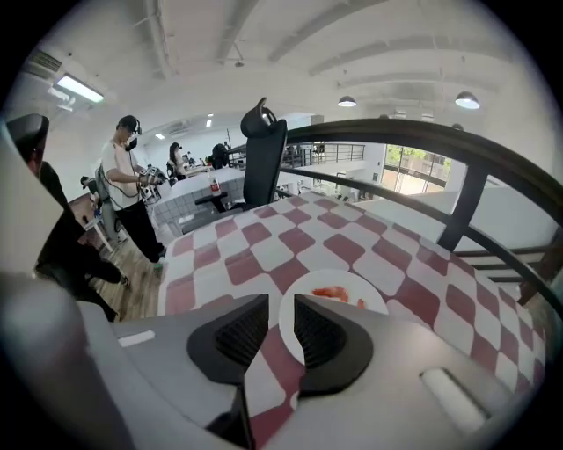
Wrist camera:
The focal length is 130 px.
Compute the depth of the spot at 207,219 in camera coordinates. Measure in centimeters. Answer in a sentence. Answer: The camera sees the spot at 207,219 at a depth of 44.4 cm.
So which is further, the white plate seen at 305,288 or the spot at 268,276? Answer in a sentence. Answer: Of the pair the white plate seen at 305,288 and the spot at 268,276, the one farther out is the spot at 268,276.
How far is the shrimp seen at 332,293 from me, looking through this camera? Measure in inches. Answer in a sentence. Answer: Along the camera's viewing axis, the shrimp seen at 332,293 is 7.3 in out.
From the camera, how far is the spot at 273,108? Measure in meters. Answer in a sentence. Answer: In this image, the depth of the spot at 273,108 is roughly 3.425 m.
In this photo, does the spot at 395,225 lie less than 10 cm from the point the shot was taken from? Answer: no
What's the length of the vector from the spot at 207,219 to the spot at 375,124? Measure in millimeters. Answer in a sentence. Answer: Measured point to point, the spot at 207,219 and the spot at 375,124 are 643 mm apart.
